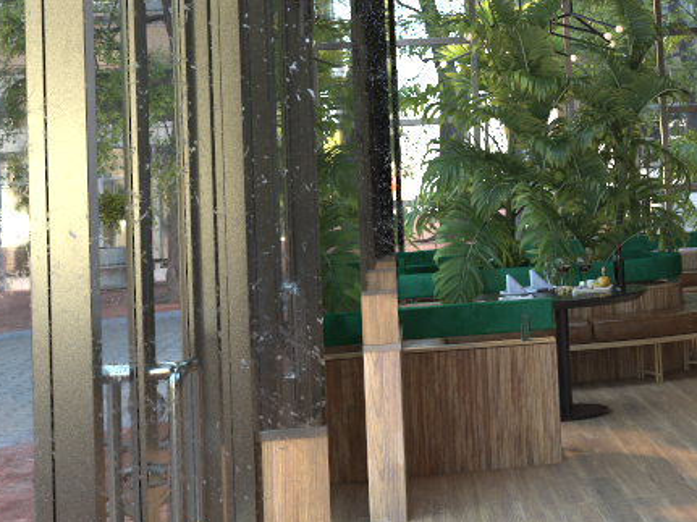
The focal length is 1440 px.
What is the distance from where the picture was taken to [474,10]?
47.8 feet

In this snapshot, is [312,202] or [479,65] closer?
[312,202]

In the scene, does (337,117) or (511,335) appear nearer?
(337,117)

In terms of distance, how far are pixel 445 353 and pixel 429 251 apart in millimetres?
6840

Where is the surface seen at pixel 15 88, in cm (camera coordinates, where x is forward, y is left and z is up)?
(158, 34, 18)

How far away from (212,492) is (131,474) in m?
0.08

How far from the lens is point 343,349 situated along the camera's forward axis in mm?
1962

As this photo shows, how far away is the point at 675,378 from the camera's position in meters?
10.1

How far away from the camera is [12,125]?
158 cm

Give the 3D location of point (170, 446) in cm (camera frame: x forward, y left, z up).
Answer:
(159, 17, -19)

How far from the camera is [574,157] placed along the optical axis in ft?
35.7

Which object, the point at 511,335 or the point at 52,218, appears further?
the point at 511,335

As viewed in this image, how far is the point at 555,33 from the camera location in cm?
1354

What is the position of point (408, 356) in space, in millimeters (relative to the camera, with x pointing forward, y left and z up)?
(7560, -313, -484)

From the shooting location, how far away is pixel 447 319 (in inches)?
298

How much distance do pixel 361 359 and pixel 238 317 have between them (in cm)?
95

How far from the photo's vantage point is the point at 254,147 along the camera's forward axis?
1569mm

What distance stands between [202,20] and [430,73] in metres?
13.3

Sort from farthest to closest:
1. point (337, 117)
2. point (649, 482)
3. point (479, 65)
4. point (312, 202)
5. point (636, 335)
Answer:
point (479, 65)
point (636, 335)
point (649, 482)
point (337, 117)
point (312, 202)

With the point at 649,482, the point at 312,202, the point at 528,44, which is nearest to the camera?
the point at 312,202

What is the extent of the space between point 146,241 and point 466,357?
6.05m

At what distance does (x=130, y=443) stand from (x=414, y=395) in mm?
6024

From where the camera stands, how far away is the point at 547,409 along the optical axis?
7.54 m
